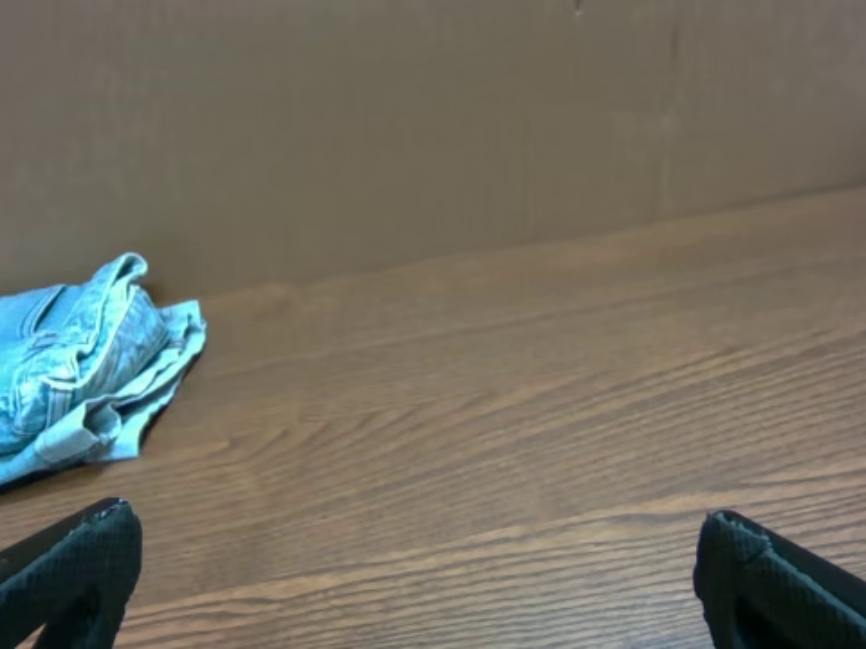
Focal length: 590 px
Prompt: State the distance between the gripper fingertips and the cloth @ (17, 384). Round it.
Response: 43cm

